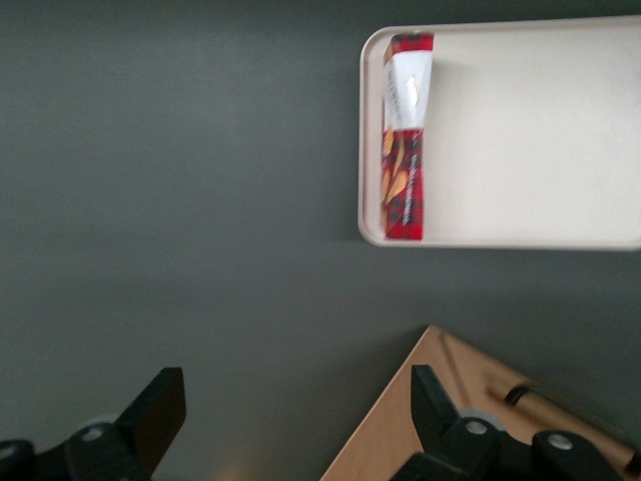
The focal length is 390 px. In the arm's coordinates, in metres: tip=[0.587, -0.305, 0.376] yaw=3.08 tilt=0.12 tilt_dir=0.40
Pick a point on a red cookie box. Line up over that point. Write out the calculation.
Red cookie box: at (406, 135)
Spot straight below the gripper: (343, 223)
Offset right in the picture: about 0.070 m
Offset up in the picture: about 0.109 m
Picture right, in the arm's axes = (cos(yaw), sin(yaw)) = (cos(3.08), sin(3.08)) = (-0.998, 0.062)
Picture up, in the arm's axes = (-sin(yaw), cos(yaw)) = (-0.062, -0.998)
Move = offset right * picture right + offset up * picture up = 0.070 * (-0.998, 0.062) + 0.109 * (-0.062, -0.998) = (-0.077, -0.104) m
New position = tip + move = (0.587, -0.305) + (-0.077, -0.104) = (0.510, -0.409) m
Length of the move = sqrt((-0.077)^2 + (-0.104)^2) = 0.129 m
Lined up to begin with (within 0.02 m)? 0.129 >= 0.02, so no
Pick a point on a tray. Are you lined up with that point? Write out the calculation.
Tray: at (521, 131)
Spot straight below the gripper: (343, 223)
Offset right in the picture: about 0.219 m
Offset up in the picture: about 0.116 m
Picture right, in the arm's axes = (cos(yaw), sin(yaw)) = (cos(3.08), sin(3.08)) = (-0.998, 0.062)
Picture up, in the arm's axes = (-sin(yaw), cos(yaw)) = (-0.062, -0.998)
Move = offset right * picture right + offset up * picture up = 0.219 * (-0.998, 0.062) + 0.116 * (-0.062, -0.998) = (-0.226, -0.102) m
New position = tip + move = (0.587, -0.305) + (-0.226, -0.102) = (0.361, -0.407) m
Length of the move = sqrt((-0.226)^2 + (-0.102)^2) = 0.248 m
Lined up (within 0.02 m)? 0.248 >= 0.02, so no
